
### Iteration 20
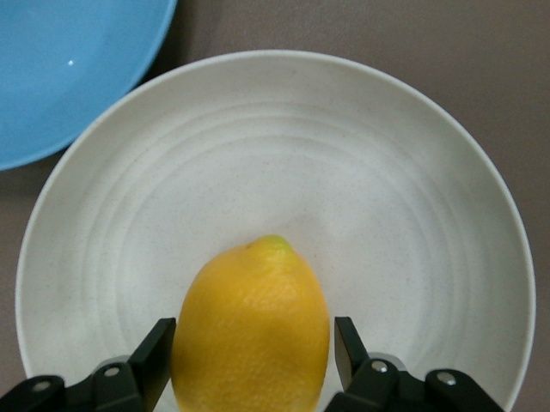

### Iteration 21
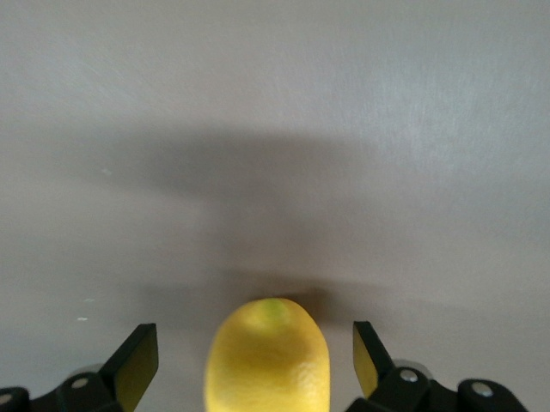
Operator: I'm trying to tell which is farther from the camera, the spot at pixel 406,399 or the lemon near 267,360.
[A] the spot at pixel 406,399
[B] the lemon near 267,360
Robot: [B]
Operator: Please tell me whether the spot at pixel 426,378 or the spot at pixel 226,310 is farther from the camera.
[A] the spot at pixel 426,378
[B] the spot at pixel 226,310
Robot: [B]
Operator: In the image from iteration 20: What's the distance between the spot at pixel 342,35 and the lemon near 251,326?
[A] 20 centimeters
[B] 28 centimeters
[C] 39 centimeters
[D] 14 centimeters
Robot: [D]
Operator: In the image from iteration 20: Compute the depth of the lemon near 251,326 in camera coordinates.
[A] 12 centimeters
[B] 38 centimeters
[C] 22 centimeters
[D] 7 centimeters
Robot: [A]
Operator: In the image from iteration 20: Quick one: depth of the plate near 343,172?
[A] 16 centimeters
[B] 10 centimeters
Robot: [A]
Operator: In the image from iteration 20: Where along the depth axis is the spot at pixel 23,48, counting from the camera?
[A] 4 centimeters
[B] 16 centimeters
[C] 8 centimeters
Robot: [B]
